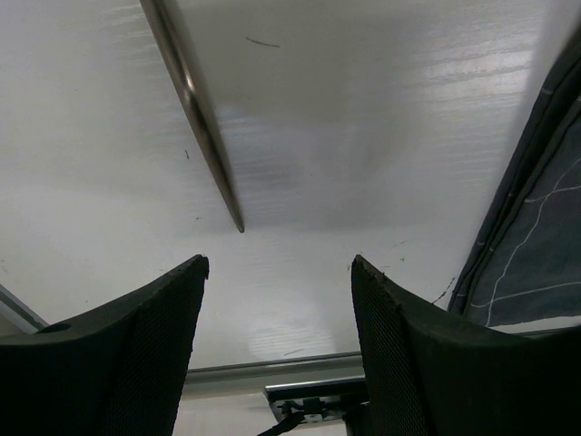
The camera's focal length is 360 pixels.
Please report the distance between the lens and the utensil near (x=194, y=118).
13.7 centimetres.
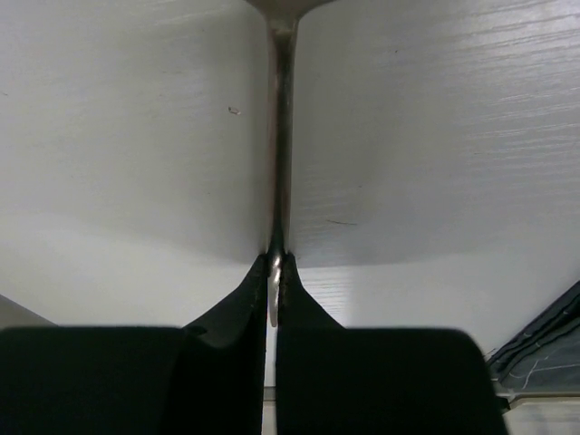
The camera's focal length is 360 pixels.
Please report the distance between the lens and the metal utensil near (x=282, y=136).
9.7 centimetres.
